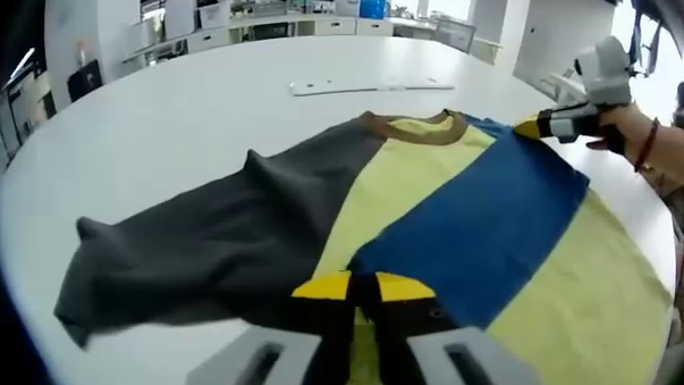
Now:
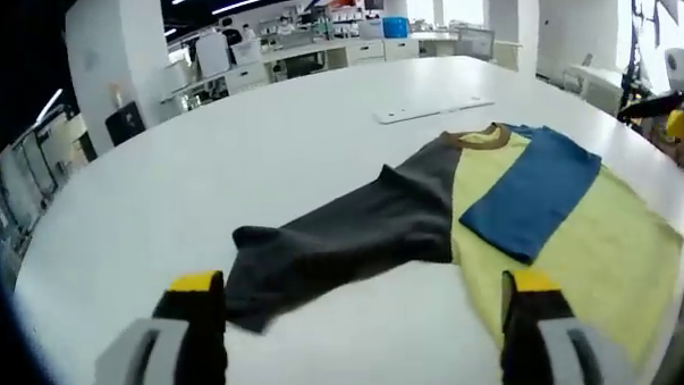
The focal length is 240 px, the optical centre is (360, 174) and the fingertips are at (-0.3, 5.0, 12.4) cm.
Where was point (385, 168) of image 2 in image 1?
[250, 156]
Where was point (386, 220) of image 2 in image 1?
[211, 244]
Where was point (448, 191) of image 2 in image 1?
[333, 205]
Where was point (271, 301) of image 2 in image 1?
[86, 316]
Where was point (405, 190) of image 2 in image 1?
[268, 193]
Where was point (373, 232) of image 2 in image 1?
[188, 257]
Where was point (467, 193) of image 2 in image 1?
[369, 212]
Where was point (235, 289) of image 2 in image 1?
[64, 291]
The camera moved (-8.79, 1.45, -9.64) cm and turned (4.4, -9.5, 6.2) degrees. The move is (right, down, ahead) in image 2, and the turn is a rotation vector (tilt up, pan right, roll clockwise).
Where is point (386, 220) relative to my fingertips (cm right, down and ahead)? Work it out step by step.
Same point in image 1: (211, 244)
Lens distortion: too large to triangulate
Depth ~ 23.1 cm
Right of the camera ~ 2.5 cm
Down from the camera ~ 4.6 cm
From the fingertips = (right, down, depth) - fingertips = (2.5, 4.6, 23.1) - (-0.3, 5.0, 12.4) = (2.8, -0.4, 10.7) cm
Between the fingers? no
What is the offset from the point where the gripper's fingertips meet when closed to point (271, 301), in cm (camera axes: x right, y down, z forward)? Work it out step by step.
Same point in image 1: (86, 316)
Lens distortion: too large to triangulate
Depth ~ 16.8 cm
Right of the camera ~ -7.3 cm
Down from the camera ~ 10.5 cm
From the fingertips = (right, down, depth) - fingertips = (-7.3, 10.5, 16.8) - (-0.3, 5.0, 12.4) = (-7.0, 5.5, 4.4) cm
Between the fingers? no
